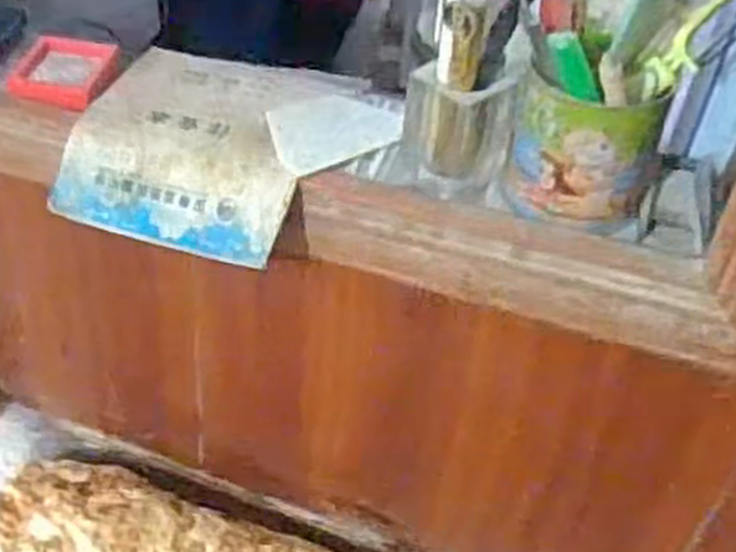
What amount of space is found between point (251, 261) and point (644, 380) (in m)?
0.278

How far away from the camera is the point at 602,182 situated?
62.1cm

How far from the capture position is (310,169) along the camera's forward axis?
66.3 cm

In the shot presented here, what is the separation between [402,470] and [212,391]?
0.178 metres

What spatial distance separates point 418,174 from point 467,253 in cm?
6.5

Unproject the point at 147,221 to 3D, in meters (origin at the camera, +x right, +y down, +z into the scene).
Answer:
(-0.153, -0.038, 0.661)

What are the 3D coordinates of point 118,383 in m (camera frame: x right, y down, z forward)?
(-0.234, 0.102, 0.896)

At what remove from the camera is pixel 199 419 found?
0.905 m

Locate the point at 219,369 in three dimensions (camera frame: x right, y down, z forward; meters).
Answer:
(-0.132, 0.082, 0.854)

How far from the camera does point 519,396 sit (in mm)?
766

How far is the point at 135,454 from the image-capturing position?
95.1 cm

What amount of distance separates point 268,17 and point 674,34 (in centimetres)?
88.0

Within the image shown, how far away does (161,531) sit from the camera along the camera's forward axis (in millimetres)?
809

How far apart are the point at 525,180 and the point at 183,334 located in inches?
13.15

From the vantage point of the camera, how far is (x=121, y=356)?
2.856 ft

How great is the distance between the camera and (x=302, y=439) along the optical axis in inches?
34.93

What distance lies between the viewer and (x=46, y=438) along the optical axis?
953mm
